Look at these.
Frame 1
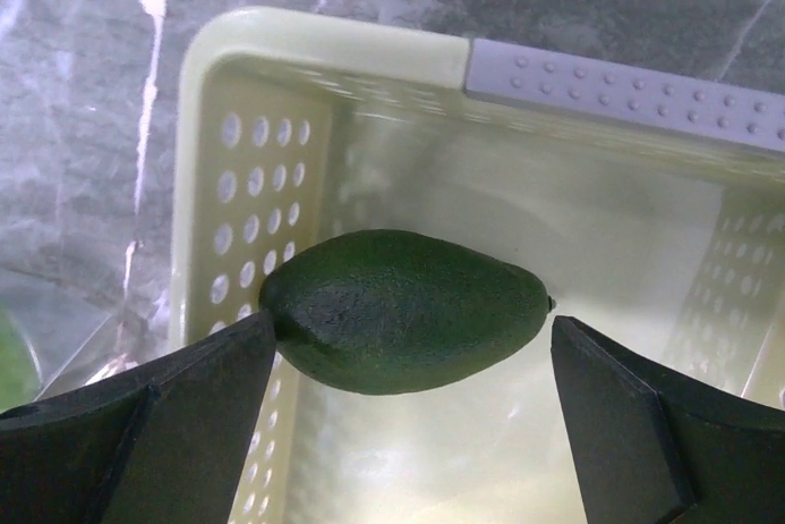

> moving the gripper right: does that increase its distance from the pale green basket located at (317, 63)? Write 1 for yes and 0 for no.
1
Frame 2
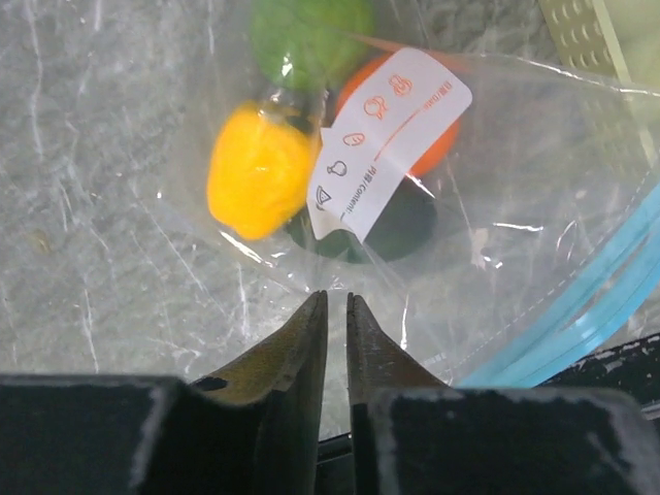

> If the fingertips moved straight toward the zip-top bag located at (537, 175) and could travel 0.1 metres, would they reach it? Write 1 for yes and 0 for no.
0
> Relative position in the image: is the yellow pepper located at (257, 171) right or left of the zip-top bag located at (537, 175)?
Left.
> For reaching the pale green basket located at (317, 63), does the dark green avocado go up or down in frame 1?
Up.
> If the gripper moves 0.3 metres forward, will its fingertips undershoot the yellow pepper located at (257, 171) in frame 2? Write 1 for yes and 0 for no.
0
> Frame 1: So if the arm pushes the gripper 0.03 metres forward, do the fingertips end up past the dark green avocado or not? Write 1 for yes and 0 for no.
1
